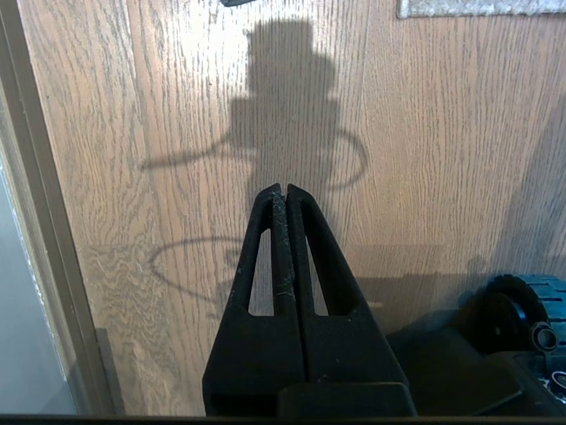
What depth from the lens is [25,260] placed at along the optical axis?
1.382 feet

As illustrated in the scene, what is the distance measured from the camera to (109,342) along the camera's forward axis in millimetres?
574

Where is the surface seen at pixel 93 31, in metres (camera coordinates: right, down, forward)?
(-0.204, -0.195, 0.399)

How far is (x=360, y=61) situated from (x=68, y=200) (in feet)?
1.292

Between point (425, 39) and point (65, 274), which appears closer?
point (425, 39)

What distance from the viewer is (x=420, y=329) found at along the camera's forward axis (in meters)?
0.587

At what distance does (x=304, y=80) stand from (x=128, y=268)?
340 millimetres

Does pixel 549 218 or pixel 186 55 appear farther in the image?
pixel 549 218

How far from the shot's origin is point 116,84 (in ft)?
1.387

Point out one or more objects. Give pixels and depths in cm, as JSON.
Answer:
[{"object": "baseboard", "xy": [49, 236], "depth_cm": 44.3}]

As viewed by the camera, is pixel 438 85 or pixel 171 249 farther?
pixel 171 249

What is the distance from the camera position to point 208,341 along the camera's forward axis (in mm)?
580

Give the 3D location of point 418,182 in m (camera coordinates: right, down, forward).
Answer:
(0.167, -0.037, 0.493)

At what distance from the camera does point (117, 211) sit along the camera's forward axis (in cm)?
48.6

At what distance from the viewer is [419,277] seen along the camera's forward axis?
551mm

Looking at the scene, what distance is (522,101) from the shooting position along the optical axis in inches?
18.07

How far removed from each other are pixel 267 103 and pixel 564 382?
0.394 meters

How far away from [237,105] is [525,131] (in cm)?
33.9
